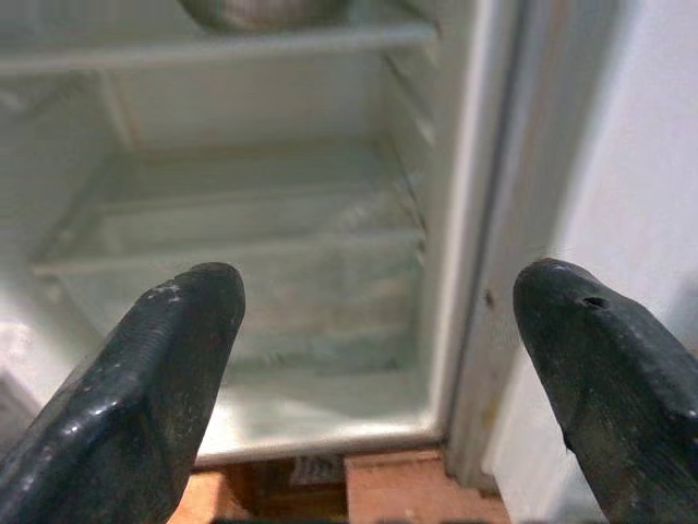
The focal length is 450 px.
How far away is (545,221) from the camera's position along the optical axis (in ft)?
0.763

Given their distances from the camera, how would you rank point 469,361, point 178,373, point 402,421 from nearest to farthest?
point 178,373
point 469,361
point 402,421

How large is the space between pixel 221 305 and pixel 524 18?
197 millimetres

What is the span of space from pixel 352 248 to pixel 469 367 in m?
0.153

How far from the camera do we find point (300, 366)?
544 millimetres

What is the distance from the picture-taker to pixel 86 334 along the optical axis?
45.6cm

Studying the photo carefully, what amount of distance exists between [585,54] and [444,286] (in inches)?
7.55

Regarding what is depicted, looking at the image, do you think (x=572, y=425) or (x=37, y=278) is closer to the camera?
(x=572, y=425)

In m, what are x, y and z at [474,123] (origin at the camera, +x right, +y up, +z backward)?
(0.066, 0.076, -0.239)

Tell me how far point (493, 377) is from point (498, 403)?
0.022 meters

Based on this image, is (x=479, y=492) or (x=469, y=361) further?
(x=479, y=492)

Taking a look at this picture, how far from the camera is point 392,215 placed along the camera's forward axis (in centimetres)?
42.7

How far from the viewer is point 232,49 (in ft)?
1.009

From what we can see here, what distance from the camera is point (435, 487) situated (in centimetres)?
49.7

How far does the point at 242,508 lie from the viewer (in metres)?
0.606

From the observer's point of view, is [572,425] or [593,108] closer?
[572,425]

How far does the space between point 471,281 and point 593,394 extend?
0.241 metres

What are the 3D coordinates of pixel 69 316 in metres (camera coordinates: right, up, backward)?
(-0.285, -0.053, -0.439)

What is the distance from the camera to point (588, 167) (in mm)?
192

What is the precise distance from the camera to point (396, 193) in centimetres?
44.1

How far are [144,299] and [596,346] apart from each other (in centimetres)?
7.4

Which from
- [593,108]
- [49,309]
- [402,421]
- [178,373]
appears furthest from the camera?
[402,421]

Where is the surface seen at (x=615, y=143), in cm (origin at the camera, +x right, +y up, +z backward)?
(10.5, 4.8, -17.5)
